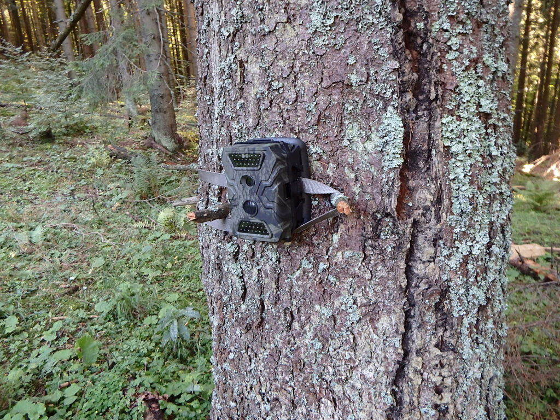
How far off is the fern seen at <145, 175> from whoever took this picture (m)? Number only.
4.3
